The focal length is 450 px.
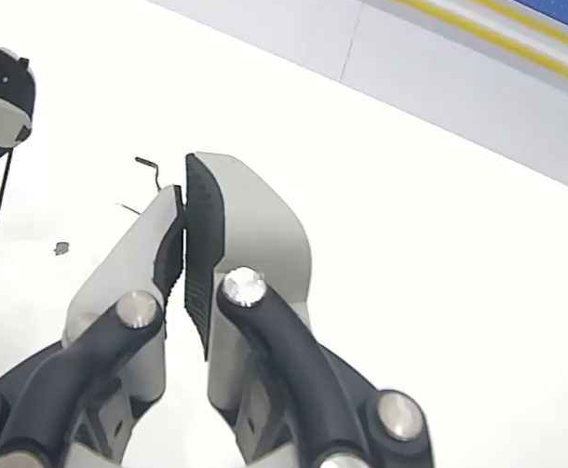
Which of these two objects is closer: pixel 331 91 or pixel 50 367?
pixel 50 367

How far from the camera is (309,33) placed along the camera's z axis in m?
1.630

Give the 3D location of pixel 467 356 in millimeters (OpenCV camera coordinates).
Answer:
(154, 105, 442)

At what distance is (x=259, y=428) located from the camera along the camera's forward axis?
0.085 m

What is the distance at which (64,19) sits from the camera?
0.452 m

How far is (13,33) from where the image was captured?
0.418m

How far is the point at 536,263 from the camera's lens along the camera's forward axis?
20.74 inches

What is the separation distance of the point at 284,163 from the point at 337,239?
9.3cm

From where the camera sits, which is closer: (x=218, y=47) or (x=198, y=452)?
(x=198, y=452)

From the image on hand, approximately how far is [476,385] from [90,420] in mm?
417

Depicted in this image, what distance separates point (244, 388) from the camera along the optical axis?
8.8 centimetres

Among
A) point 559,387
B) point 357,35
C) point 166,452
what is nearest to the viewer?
point 166,452

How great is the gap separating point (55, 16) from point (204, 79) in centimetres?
19.1

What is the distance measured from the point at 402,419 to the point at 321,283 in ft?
1.138

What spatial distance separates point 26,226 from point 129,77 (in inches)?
7.79

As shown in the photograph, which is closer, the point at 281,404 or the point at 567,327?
the point at 281,404

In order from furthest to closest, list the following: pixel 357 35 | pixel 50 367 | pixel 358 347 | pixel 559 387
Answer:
pixel 357 35
pixel 559 387
pixel 358 347
pixel 50 367

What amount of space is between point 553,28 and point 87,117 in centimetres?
229.5

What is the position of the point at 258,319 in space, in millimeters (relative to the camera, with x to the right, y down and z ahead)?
(-5, 15, 83)

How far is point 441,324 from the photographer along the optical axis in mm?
448

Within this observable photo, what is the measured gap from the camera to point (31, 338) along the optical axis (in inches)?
12.32

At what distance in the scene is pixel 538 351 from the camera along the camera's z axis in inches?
18.58

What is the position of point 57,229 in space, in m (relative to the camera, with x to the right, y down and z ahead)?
(-0.188, 0.001, 0.352)
